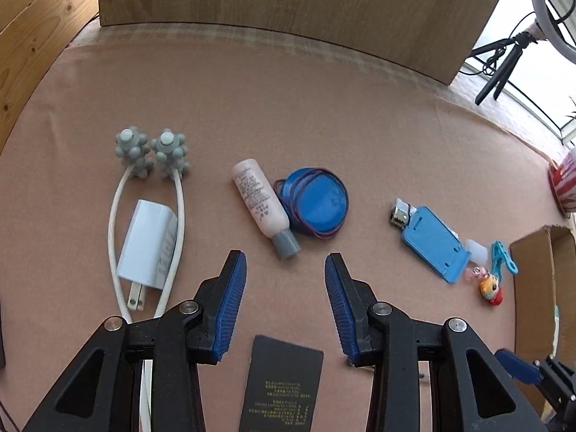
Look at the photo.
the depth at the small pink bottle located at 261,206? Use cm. 17.1 cm
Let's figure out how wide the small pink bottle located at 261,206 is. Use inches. 0.8 in
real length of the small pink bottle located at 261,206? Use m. 0.072 m
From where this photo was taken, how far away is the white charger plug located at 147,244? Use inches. 5.0 in
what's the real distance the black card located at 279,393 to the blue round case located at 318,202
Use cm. 14.0 cm
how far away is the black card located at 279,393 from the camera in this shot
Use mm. 134 mm
